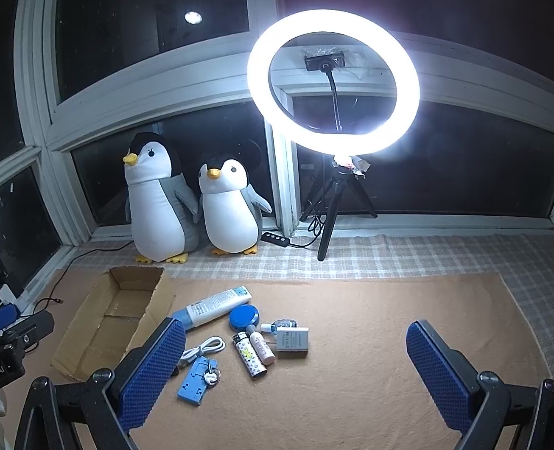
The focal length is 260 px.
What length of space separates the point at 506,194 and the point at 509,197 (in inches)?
0.73

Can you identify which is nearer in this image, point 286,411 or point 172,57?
point 286,411

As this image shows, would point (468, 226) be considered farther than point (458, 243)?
Yes

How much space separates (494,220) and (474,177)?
15.1 centimetres

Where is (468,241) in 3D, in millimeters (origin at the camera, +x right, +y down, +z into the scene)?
(469, 32, 516)

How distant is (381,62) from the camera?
0.381 meters

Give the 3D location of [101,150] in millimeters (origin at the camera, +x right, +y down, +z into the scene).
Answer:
(-516, -225, 619)

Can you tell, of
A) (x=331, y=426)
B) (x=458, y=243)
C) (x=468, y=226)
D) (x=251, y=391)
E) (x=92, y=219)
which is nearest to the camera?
(x=331, y=426)

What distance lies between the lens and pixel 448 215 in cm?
58.0

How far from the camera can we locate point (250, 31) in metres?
0.391

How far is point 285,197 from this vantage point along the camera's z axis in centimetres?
57.4

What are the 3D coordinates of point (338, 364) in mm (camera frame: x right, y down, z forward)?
(87, 199, 329)

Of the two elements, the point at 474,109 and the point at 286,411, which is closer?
the point at 286,411

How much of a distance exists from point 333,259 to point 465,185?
0.404 m

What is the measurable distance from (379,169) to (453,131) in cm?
20.7

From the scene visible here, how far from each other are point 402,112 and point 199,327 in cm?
47.3

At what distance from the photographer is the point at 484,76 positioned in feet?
1.107

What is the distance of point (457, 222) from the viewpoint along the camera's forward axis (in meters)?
0.567

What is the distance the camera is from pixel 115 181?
67.2 cm

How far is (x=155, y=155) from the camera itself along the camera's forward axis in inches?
19.97

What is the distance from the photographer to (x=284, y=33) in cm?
28.2

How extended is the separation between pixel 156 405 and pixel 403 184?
0.667 m

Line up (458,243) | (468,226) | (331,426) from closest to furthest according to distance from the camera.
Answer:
1. (331,426)
2. (458,243)
3. (468,226)
